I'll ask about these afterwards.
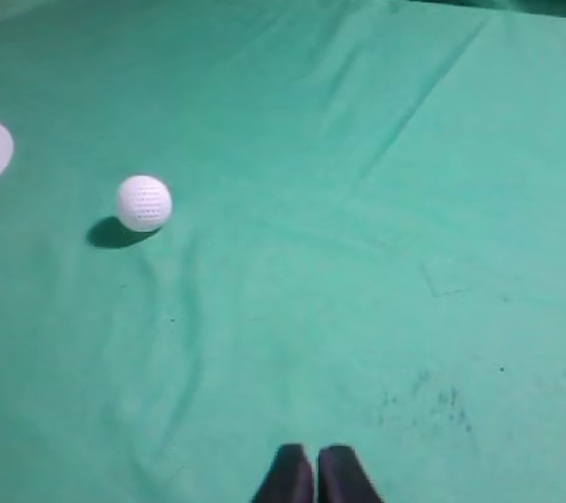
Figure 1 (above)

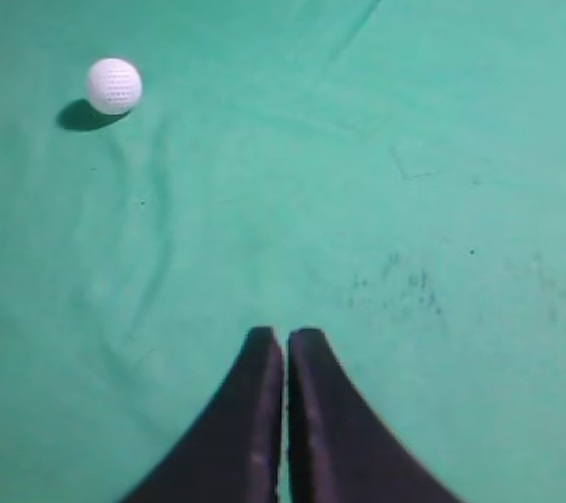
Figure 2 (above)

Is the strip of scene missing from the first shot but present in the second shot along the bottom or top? Bottom.
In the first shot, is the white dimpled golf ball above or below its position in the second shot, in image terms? Below.
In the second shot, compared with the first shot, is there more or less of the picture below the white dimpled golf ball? More.
